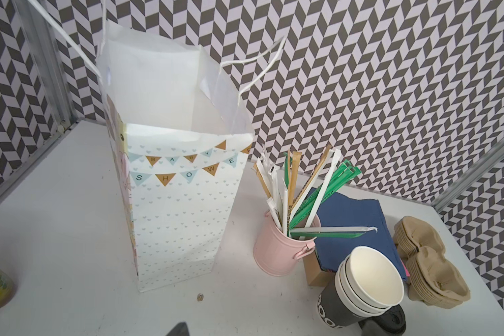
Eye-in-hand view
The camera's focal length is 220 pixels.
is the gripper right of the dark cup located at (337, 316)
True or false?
False
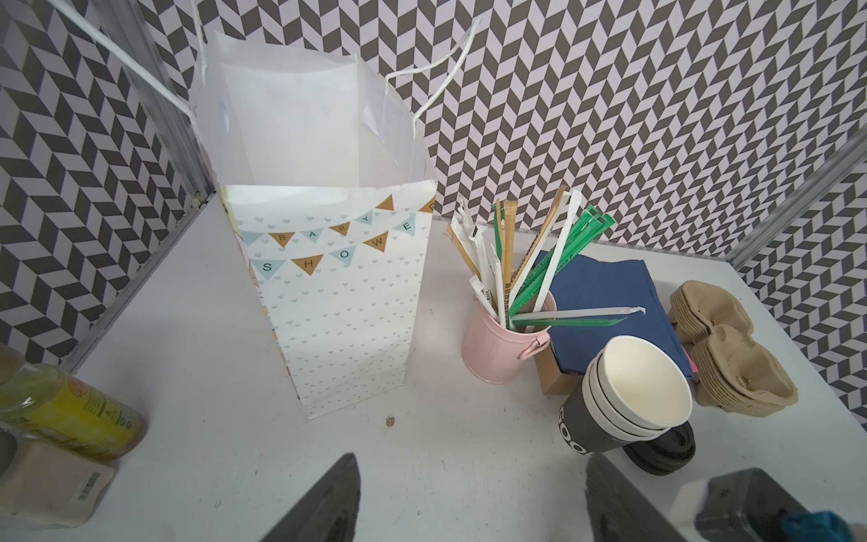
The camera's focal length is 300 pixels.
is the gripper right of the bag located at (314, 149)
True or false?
True
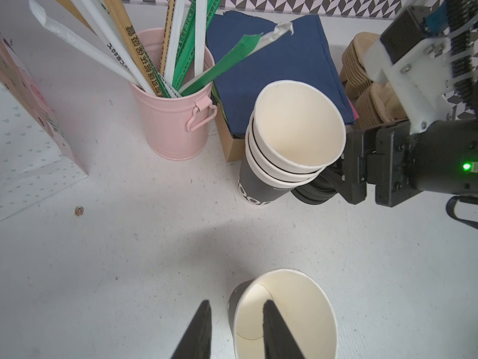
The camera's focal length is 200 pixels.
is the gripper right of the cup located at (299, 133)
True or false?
False
